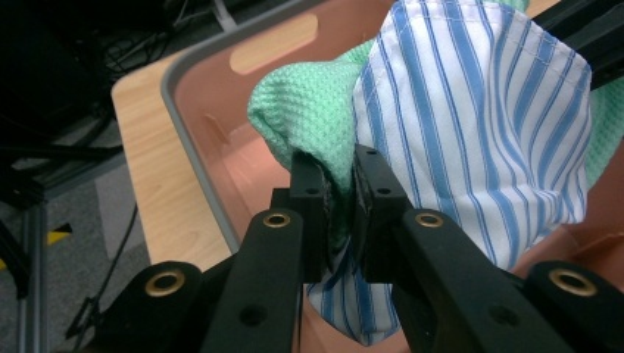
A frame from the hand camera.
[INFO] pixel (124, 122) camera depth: 33.9 cm
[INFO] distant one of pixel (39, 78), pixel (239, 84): Pixel (39, 78)
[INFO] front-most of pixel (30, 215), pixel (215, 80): Pixel (215, 80)
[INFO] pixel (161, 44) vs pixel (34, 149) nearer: Pixel (34, 149)
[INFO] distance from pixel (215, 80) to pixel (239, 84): 2.1 cm
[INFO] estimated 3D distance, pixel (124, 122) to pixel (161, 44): 148.3 cm
